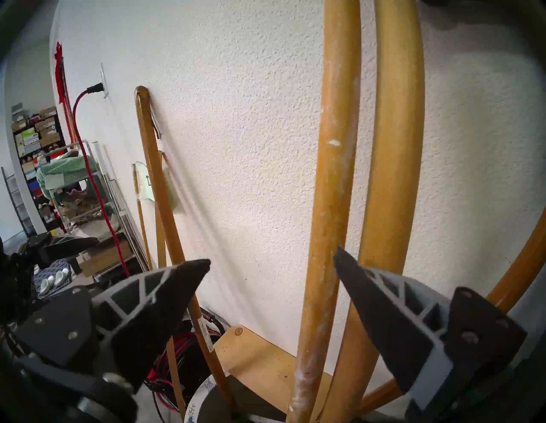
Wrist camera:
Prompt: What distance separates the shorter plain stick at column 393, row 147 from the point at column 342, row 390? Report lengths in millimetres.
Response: Best guess: 175 mm.

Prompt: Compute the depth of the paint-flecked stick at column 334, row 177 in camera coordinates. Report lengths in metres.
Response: Somewhere near 0.122 m.

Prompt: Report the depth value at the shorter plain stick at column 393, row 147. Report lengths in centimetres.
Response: 11.3 cm from the camera.

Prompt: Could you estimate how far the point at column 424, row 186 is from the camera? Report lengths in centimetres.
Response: Close to 19.4 cm.

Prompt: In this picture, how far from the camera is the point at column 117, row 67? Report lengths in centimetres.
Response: It's about 49.3 cm away.

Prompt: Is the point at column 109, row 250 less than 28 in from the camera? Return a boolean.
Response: false

